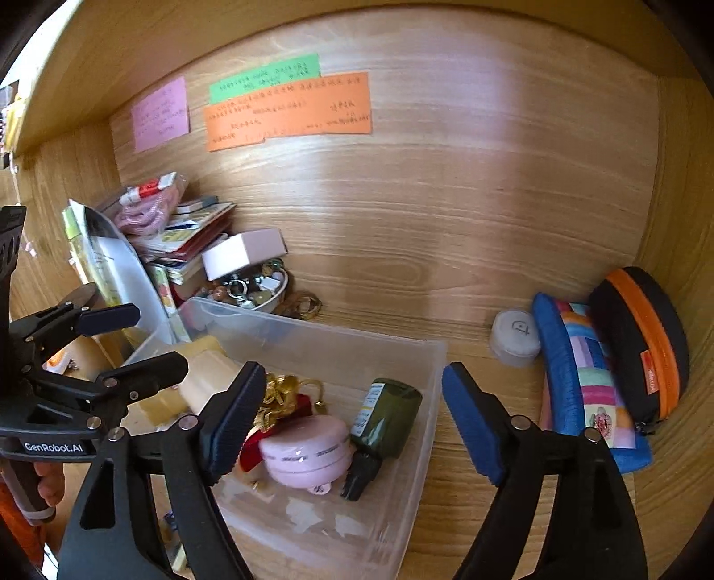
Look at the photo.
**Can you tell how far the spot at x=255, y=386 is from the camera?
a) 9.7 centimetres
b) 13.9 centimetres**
a

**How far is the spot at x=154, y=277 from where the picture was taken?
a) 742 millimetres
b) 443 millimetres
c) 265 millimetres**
c

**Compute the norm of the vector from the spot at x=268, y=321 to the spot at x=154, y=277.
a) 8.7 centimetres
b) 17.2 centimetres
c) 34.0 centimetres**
b

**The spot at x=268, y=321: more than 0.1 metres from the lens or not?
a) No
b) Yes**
b

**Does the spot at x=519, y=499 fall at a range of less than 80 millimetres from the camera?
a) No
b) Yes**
b

